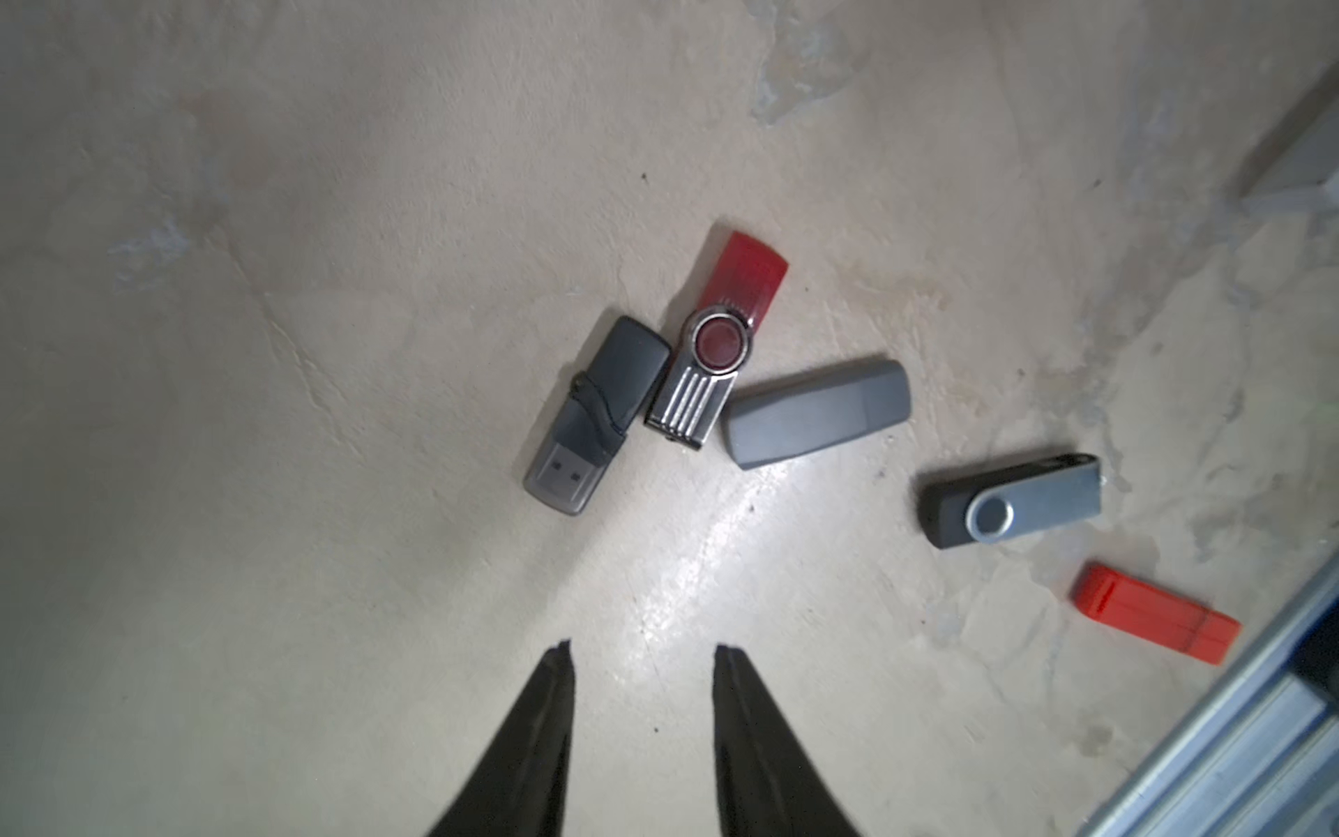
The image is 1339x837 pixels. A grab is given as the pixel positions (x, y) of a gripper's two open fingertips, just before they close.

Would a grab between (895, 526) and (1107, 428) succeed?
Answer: Yes

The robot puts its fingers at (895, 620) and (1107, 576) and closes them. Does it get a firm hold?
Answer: No

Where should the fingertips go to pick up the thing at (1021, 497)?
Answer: [[1006, 560], [1006, 432]]

